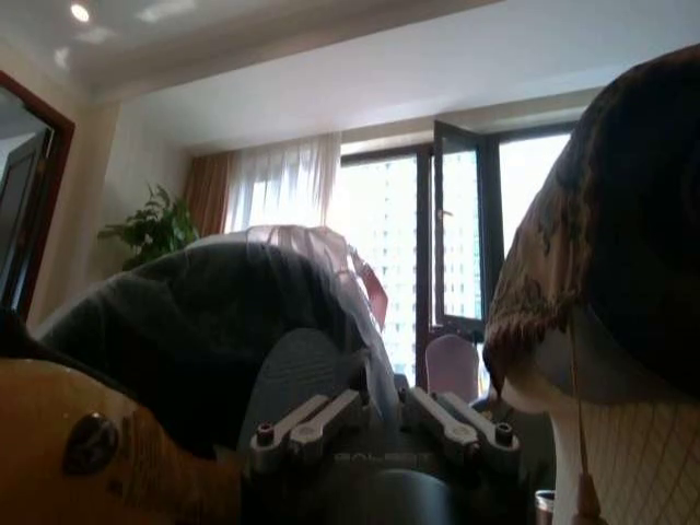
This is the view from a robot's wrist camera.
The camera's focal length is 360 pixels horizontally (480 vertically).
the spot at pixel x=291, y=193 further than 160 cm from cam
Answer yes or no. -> yes
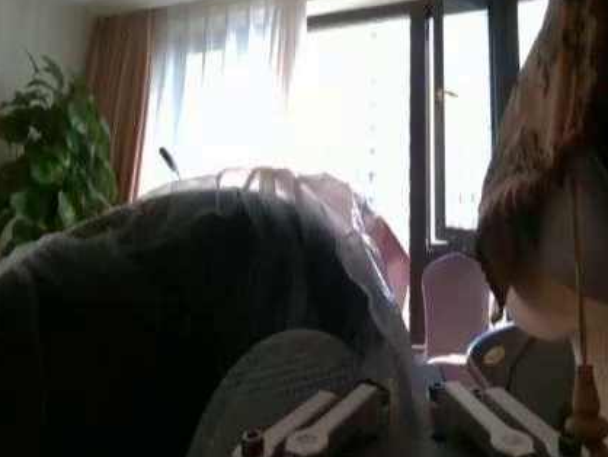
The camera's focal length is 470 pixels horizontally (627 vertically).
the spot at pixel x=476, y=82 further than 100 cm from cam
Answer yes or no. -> yes
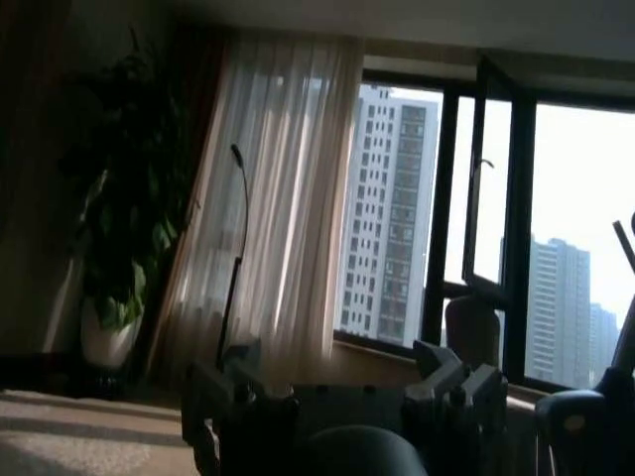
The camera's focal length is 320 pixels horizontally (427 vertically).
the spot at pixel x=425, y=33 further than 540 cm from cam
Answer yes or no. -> no
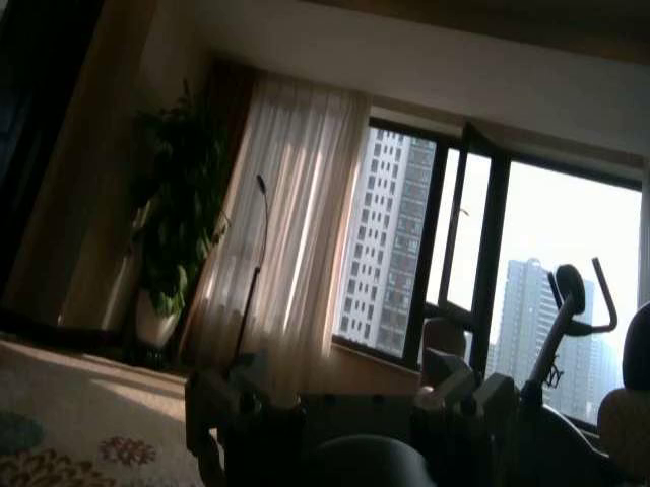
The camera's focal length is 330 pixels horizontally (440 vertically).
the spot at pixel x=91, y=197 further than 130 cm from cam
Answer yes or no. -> yes
